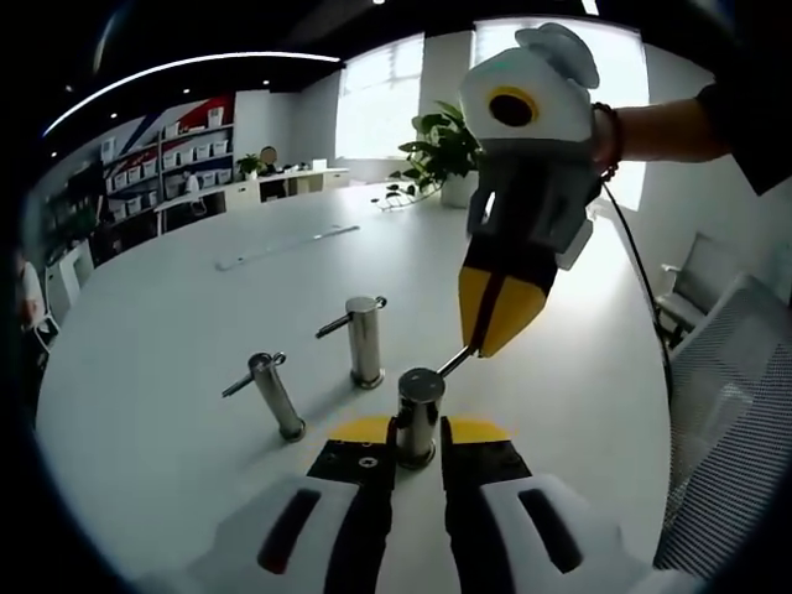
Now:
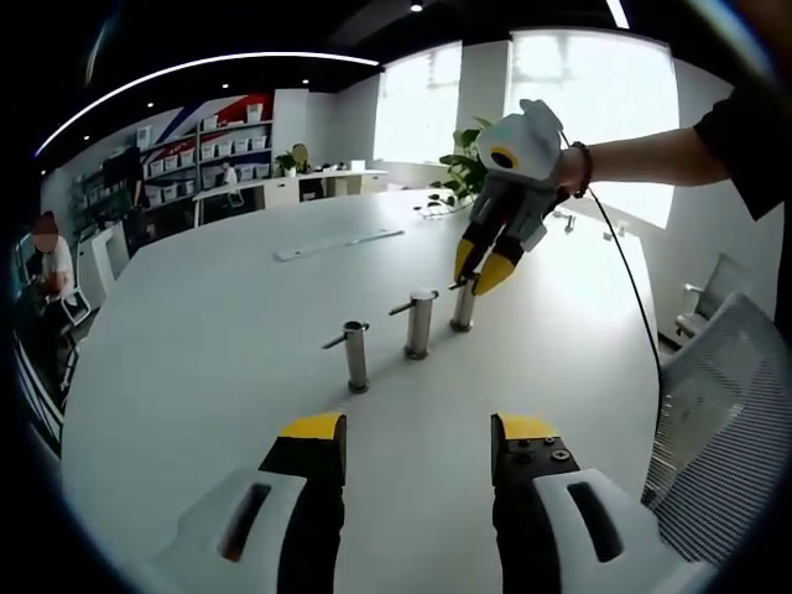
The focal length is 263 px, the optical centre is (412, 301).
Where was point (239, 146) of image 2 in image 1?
[201, 153]
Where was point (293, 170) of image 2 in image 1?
[254, 173]
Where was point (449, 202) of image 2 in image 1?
[410, 191]
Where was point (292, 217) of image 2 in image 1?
[244, 220]
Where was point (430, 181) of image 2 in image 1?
[389, 172]
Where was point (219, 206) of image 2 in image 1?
[182, 214]
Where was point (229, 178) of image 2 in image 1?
[191, 187]
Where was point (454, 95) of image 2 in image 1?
[416, 88]
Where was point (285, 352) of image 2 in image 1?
[213, 384]
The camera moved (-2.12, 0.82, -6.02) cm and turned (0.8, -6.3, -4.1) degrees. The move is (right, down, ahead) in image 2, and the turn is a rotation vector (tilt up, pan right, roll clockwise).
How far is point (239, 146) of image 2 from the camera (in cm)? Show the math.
Match in image 1: (201, 153)
Lens distortion: too large to triangulate
Estimated depth ≈ 338.5 cm
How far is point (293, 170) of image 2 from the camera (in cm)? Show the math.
Match in image 1: (254, 173)
Lens distortion: too large to triangulate
Estimated depth ≈ 273.7 cm
